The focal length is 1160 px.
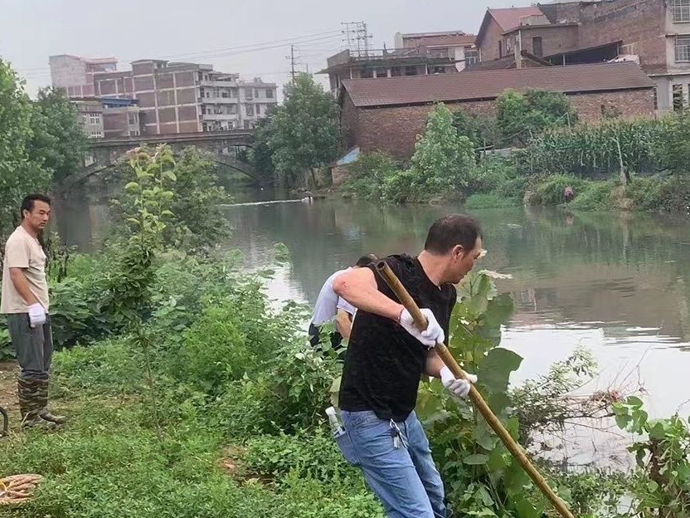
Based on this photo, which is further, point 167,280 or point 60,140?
point 60,140

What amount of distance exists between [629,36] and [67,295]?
52.3 m

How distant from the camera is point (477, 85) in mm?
57710

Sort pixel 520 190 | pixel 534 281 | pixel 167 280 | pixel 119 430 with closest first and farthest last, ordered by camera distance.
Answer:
pixel 119 430
pixel 167 280
pixel 534 281
pixel 520 190

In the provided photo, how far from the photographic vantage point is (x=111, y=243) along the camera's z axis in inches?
696

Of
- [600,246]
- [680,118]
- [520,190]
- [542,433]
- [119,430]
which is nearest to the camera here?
[119,430]

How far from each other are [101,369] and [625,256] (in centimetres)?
1895

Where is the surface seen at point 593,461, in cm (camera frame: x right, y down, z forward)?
(193, 157, 889)

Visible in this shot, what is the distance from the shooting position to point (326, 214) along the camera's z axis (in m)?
46.2

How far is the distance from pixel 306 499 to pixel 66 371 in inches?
174

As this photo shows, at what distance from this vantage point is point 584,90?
54.6 meters

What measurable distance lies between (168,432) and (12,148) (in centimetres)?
2245

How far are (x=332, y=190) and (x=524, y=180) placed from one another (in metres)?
14.4

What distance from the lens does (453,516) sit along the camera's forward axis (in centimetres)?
576

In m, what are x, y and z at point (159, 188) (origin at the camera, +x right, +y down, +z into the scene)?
(-2.70, -1.03, 16.93)

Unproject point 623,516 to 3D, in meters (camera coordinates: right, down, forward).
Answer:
(1.62, 1.50, 6.66)

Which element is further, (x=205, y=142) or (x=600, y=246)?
(x=205, y=142)

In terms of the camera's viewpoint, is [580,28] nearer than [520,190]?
No

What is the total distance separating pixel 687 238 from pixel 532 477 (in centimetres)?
2559

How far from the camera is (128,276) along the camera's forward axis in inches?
364

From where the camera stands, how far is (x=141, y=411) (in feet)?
26.3

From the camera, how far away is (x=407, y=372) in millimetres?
4178

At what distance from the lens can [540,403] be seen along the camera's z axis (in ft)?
29.5
